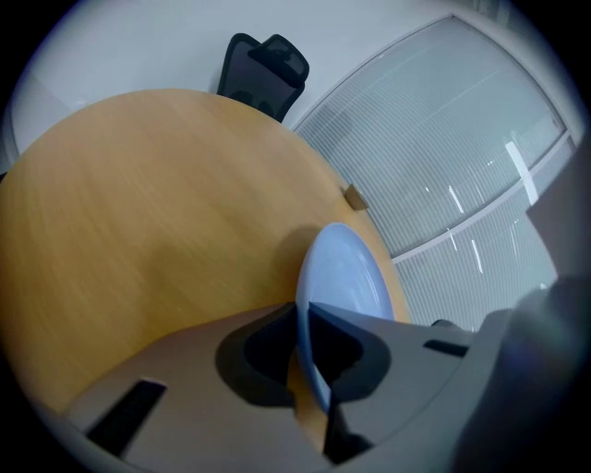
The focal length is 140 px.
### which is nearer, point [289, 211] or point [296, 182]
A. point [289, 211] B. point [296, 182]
A

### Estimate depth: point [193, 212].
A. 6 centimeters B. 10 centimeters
B

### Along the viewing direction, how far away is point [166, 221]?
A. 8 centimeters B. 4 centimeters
A

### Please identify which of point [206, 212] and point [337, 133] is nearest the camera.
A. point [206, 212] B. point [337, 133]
A

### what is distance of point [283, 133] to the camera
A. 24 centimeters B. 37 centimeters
B

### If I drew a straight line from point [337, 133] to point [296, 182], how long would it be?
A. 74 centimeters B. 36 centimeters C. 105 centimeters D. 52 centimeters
A

